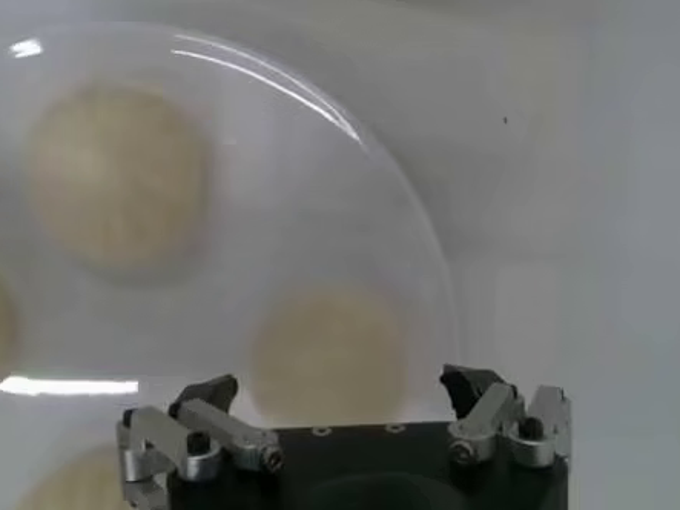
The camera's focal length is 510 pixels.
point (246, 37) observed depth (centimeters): 27
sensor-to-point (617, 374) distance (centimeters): 33
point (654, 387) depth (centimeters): 34
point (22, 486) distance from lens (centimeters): 23
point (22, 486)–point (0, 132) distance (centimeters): 17
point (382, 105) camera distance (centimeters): 30
